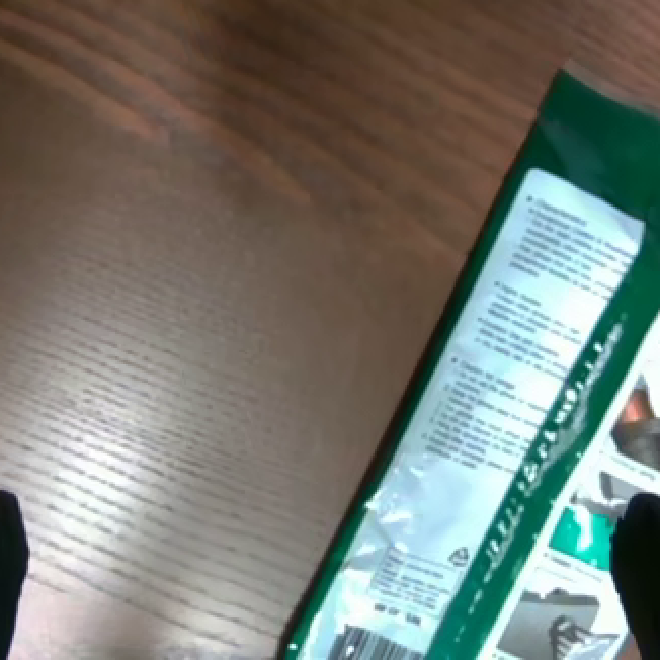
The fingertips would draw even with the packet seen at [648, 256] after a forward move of 16.6 cm.
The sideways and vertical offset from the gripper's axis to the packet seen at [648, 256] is 13.0 cm to the right and 2.6 cm down.
